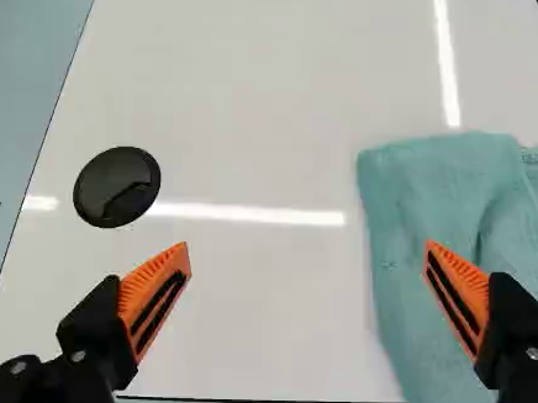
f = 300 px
distance between the black round disc at (116, 185) and the green towel at (479, 194) (centimeters) ... 36
the black round disc at (116, 185) width estimate (centimeters) ... 9
depth at the green towel at (479, 194) (centimeters) ... 28
